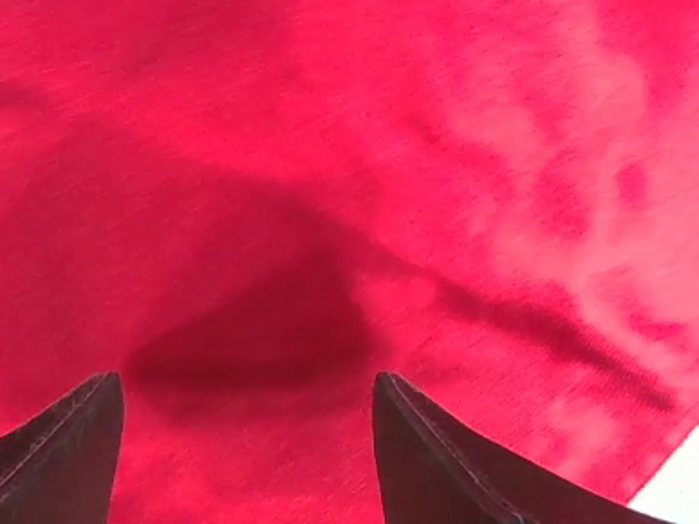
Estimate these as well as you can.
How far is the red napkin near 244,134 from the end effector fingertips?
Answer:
Estimated at 53 mm.
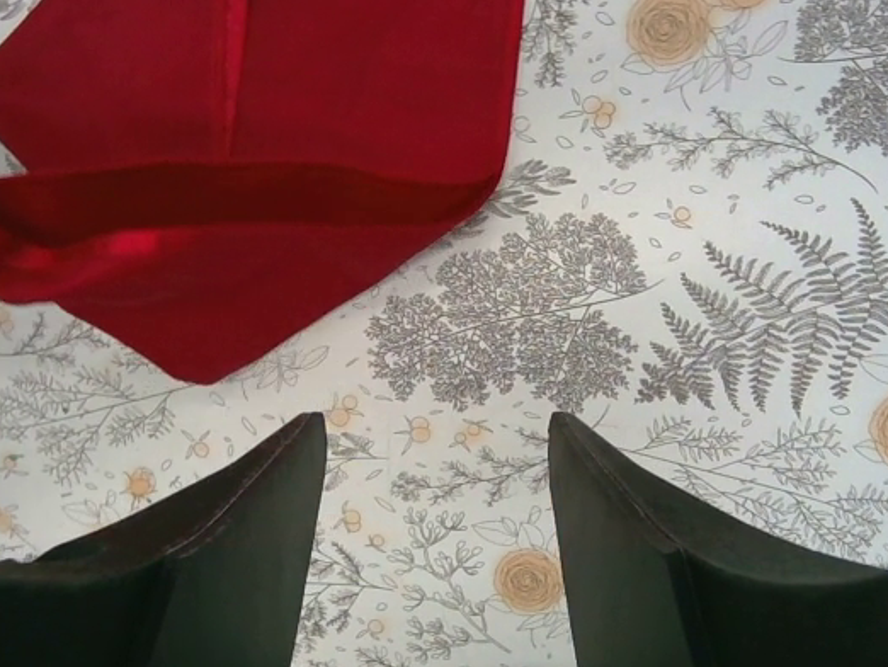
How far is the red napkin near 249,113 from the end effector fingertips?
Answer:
Estimated at 277 mm.
